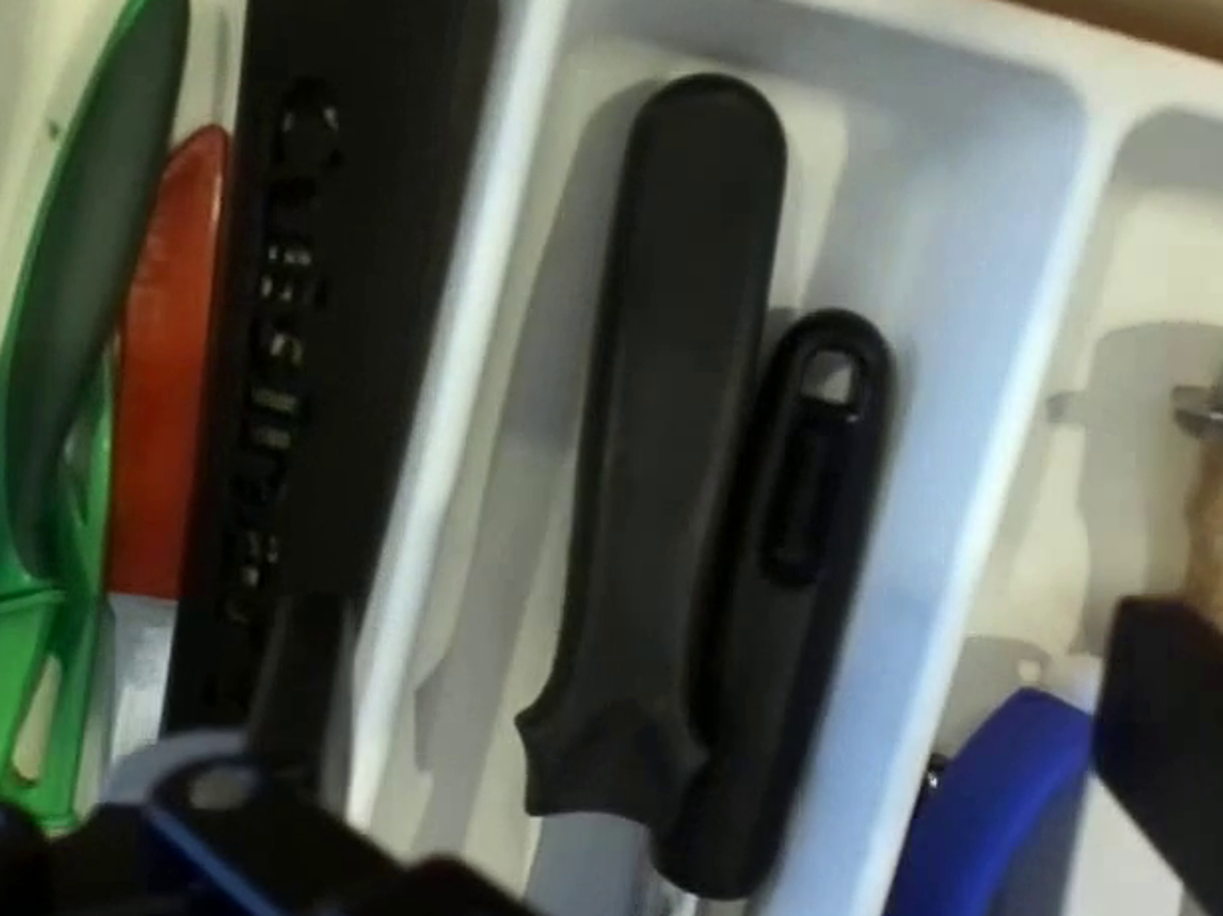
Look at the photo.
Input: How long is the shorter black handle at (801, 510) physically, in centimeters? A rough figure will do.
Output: Looks like 11 cm.
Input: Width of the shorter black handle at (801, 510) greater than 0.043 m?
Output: no
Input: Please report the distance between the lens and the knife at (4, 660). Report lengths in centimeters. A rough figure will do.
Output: Depth: 26 cm.
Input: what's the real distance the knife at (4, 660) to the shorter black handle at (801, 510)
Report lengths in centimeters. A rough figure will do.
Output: They're about 15 cm apart.
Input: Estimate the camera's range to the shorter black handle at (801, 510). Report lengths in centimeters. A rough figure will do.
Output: Roughly 27 cm from the viewpoint.
